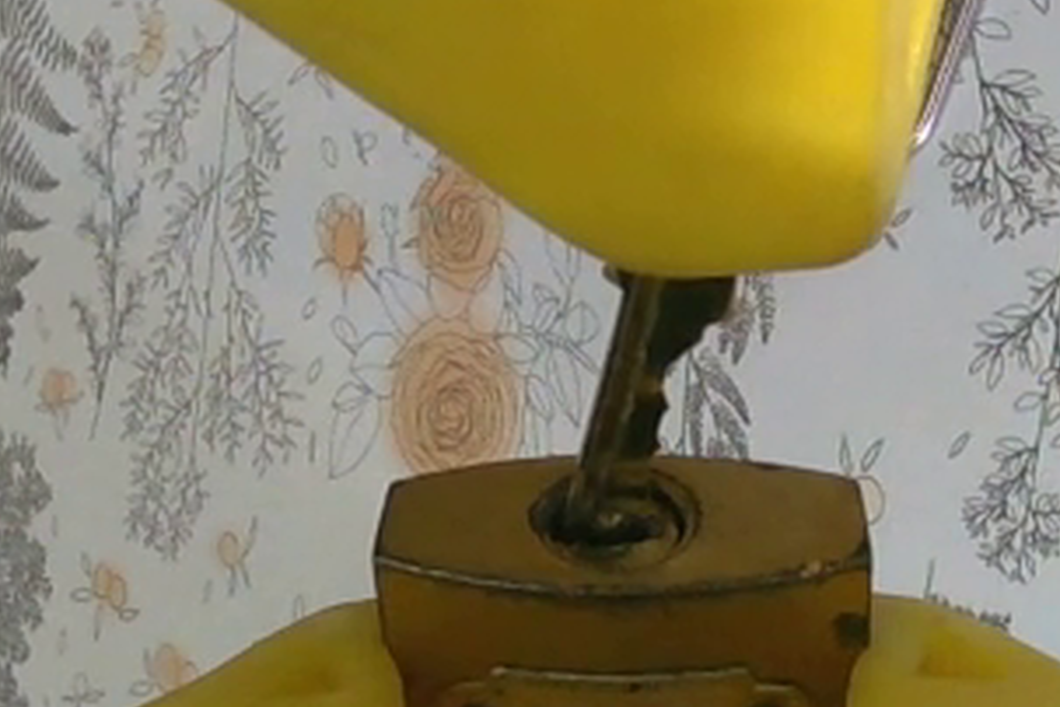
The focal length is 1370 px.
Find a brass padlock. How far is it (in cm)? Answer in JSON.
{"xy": [624, 701], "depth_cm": 7.7}
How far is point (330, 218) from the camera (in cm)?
34.3
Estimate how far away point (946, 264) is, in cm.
24.5
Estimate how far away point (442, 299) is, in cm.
31.8
